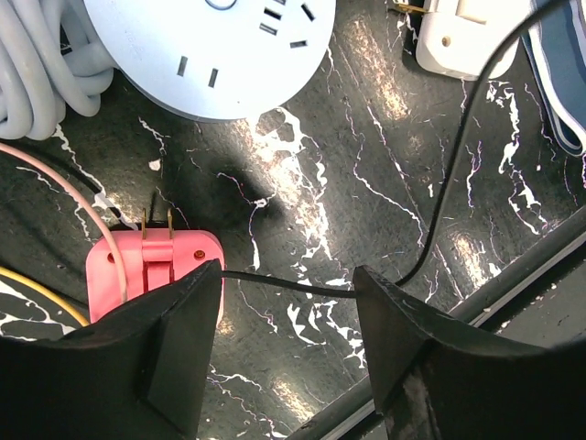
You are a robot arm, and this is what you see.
> Checking: how far is the spot at pixel (x=133, y=350) from my camera right now? Use a full sentence.
The depth of the spot at pixel (x=133, y=350) is 6.3 cm.
> How far is the spot at pixel (x=492, y=17) from where the picture was taken? Use a full sentence.
The camera's distance to the spot at pixel (x=492, y=17) comes out to 19.0 cm.
> Check whether the distance from the camera to the spot at pixel (x=285, y=46) is below 20 cm.
Yes
> What distance is the spot at pixel (x=19, y=224) from the camera at? Use a full sentence.
The distance from the camera to the spot at pixel (x=19, y=224) is 16.9 cm.
> Give the depth of the spot at pixel (x=283, y=338) relative to the camera. Use a full sentence.
In camera coordinates, the spot at pixel (x=283, y=338) has a depth of 22.5 cm.
> For the spot at pixel (x=44, y=157) and the spot at pixel (x=568, y=149), whose distance to the camera is larger? Use a full sentence.
Of the pair the spot at pixel (x=44, y=157) and the spot at pixel (x=568, y=149), the one farther out is the spot at pixel (x=568, y=149).
> What's the length of the vector from the spot at pixel (x=568, y=149) to the spot at pixel (x=492, y=17)? Use a full sentence.
Between the spot at pixel (x=568, y=149) and the spot at pixel (x=492, y=17), the distance is 11.4 cm.
